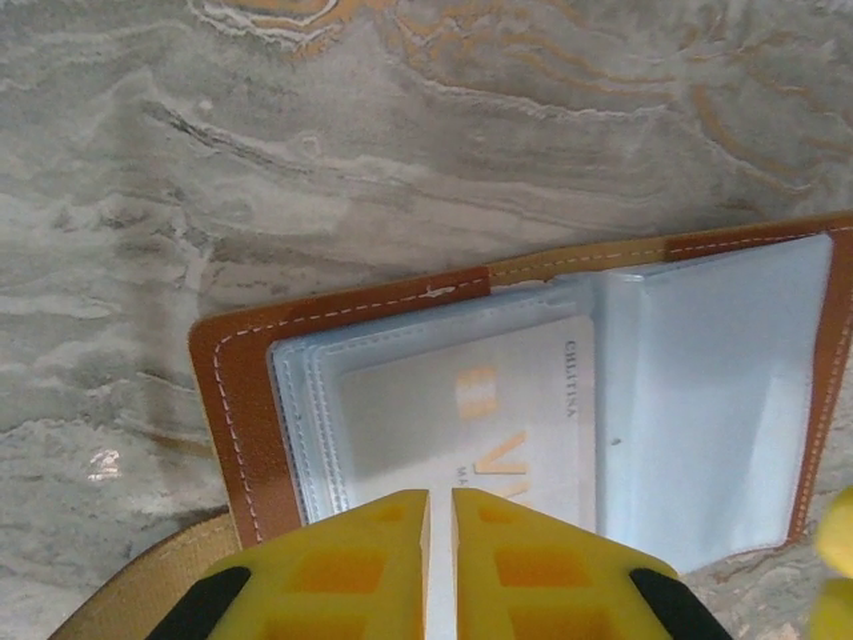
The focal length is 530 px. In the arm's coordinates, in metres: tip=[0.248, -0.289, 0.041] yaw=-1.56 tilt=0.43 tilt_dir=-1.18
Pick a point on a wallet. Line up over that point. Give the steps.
Wallet: pixel (637, 390)
Where the gripper would land: (411, 474)
Gap right in the image ≈ 0.047 m
Gap up in the image ≈ 0.014 m
Image right, in the arm's axes = (cos(yaw), sin(yaw)) = (cos(-1.56), sin(-1.56)) = (0.011, -1.000)
Image up, in the arm's axes = (-sin(yaw), cos(yaw)) = (1.000, 0.011)
Move = gap right × image right + gap up × image up = 0.047 × (0.011, -1.000) + 0.014 × (1.000, 0.011) = (0.015, -0.047) m
Target = tip + move = (0.248, -0.289) + (0.015, -0.047) = (0.263, -0.336) m
Distance to move = √(0.015² + (-0.047)²) = 0.049 m
Lined up before the move (within 0.02 m)? 0.049 ≥ 0.02, so no
